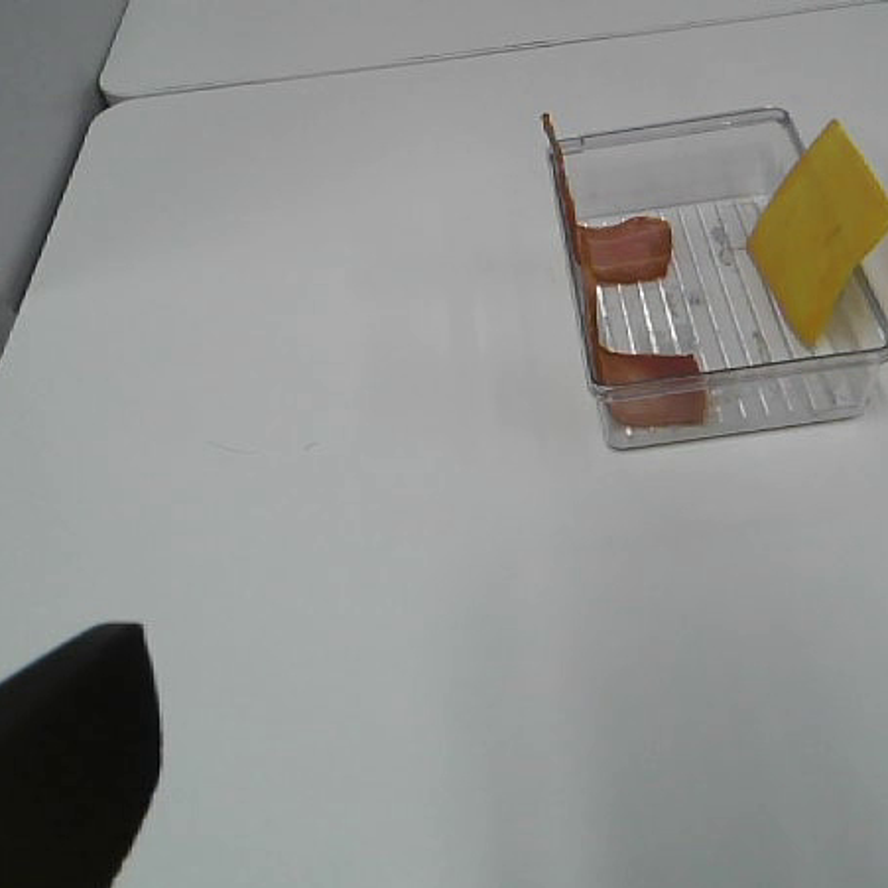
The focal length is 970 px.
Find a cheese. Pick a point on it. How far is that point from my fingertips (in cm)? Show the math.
Where the fingertips would meet: at (545, 684), depth ≈ 12.1 cm
Cheese: at (831, 211), depth ≈ 46.7 cm
Forward = object depth - fingertip depth = 46.7 - 12.1 = 34.6 cm
Right of the fingertips ≈ 13.7 cm
Down from the fingertips ≈ -13.6 cm
Total distance = √(forward² + right² + down²) = √(34.6² + 13.7² + (-13.6)²) = 39.6 cm
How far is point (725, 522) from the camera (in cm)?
42.5
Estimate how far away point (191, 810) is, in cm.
36.4
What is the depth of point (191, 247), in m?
0.582
